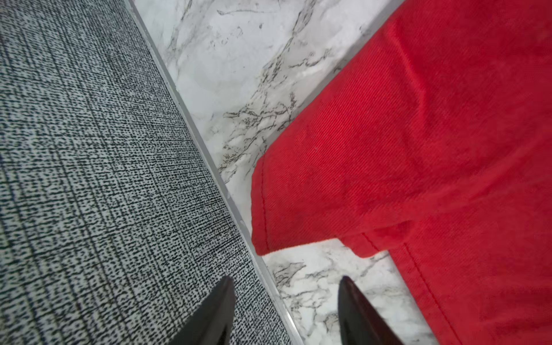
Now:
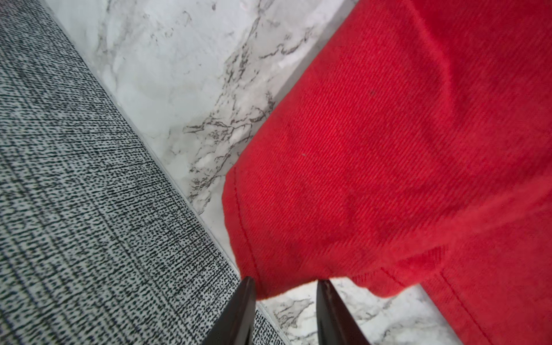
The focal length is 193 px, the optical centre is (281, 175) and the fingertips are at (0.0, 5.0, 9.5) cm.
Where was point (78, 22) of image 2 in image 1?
[158, 26]
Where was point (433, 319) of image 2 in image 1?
[399, 289]
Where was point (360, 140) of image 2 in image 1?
[358, 141]
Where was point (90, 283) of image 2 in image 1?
[139, 220]
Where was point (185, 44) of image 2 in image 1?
[235, 51]
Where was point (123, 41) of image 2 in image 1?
[189, 43]
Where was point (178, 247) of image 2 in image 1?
[202, 212]
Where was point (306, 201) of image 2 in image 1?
[312, 181]
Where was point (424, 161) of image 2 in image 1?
[401, 159]
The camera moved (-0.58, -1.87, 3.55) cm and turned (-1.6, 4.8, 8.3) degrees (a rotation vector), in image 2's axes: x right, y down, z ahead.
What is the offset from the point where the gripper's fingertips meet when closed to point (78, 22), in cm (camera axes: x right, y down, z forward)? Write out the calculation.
Match in image 1: (158, 26)
Lens distortion: small
Corrected for the turn = (158, 26) rotated by (1.6, -4.8, -8.3) degrees = (108, 29)
Parallax in x = 108 - 78 = 30 px
Pixels from centre = 108 - 281 = -173 px
Depth = (focal length * move right - pixels from centre * move ahead) / parallax = (193 * (-0.58) - (-173) * 3.55) / 30 = (-111.94 - (-614.15)) / 30 = 502.21 / 30 = 16.7 cm
Right of the camera: about -17.6 cm
Down from the camera: about -12.4 cm
Offset = (right, down, depth) - fingertips = (-17.6, -12.4, 16.7) - (0.0, 5.0, 9.5) = (-17.6, -17.4, 7.2) cm
If I closed now, would that point be between the fingertips? no
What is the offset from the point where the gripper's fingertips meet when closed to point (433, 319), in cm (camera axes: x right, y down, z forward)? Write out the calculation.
Match in image 1: (399, 289)
Lens distortion: small
Corrected for the turn = (399, 289) rotated by (1.6, -4.8, -8.3) degrees = (390, 261)
Parallax in y = 261 - 319 = -58 px
Pixels from centre = 261 - 175 = 86 px
Depth = (focal length * move down - pixels from centre * move ahead) / parallax = (193 * (-1.87) - 86 * 3.55) / (-58) = (-360.91 - 305.3) / (-58) = -666.21 / (-58) = 11.5 cm
Right of the camera: about 9.1 cm
Down from the camera: about 8.1 cm
Offset = (right, down, depth) - fingertips = (9.1, 8.1, 11.5) - (0.0, 5.0, 9.5) = (9.1, 3.1, 2.0) cm
If I closed now, would that point be between the fingertips? no
